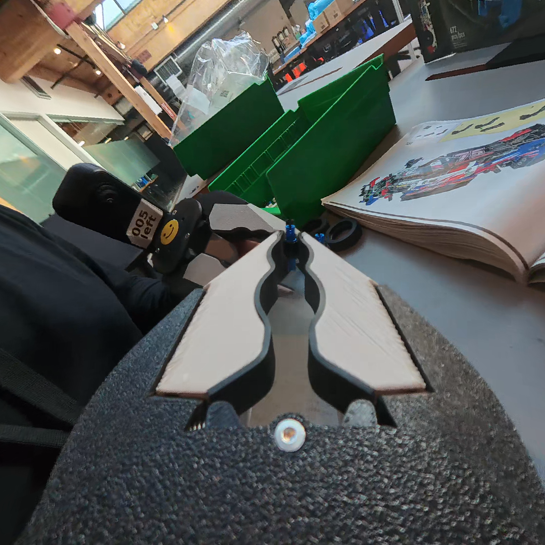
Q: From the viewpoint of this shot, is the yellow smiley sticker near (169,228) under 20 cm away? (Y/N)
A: N
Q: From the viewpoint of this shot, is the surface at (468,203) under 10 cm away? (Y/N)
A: N
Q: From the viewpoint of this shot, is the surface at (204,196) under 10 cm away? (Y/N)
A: N
